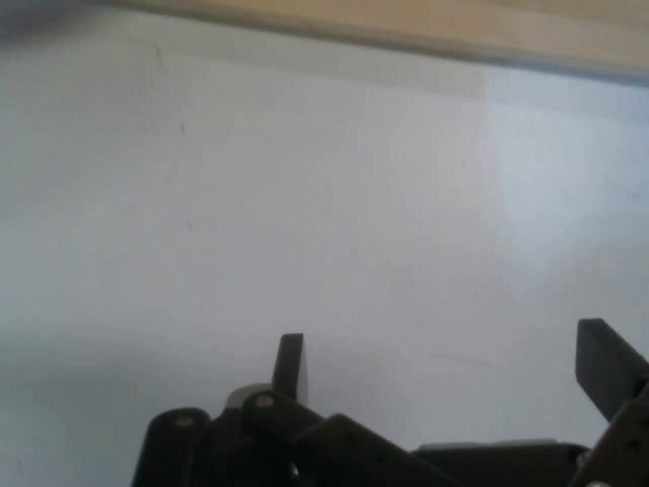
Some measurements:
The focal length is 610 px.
[INFO] point (616,195) depth (centimeters): 32
[INFO] point (390,183) depth (centimeters): 31
[INFO] point (84,248) depth (centimeters): 31
[INFO] point (14,334) depth (centimeters): 30
[INFO] point (420,239) depth (centimeters): 31
[INFO] point (182,177) depth (centimeters): 31
